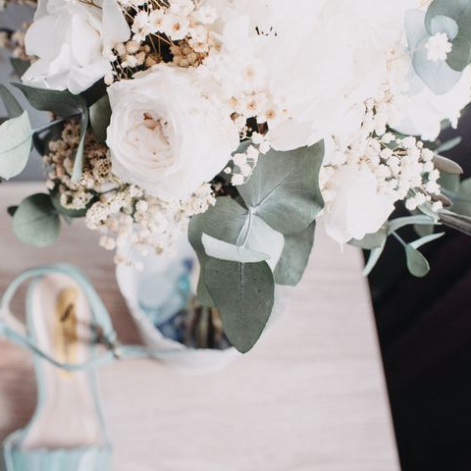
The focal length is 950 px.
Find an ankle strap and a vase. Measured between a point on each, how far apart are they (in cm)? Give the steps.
Ankle strap: at (28, 342), depth ≈ 77.8 cm
Vase: at (163, 304), depth ≈ 81.4 cm
Gap across the image ≈ 11.3 cm
Depth gap = 81.4 − 77.8 = 3.6 cm
Total distance = √(gap across the image² + depth gap²) = √(11.3² + 3.6²) = 11.9 cm
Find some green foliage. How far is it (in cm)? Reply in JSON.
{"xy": [258, 238], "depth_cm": 56.7}
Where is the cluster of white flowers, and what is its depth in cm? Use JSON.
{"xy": [118, 198], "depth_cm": 56.8}
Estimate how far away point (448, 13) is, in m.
0.517
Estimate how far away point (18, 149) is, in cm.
54.7
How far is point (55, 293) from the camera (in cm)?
84.5
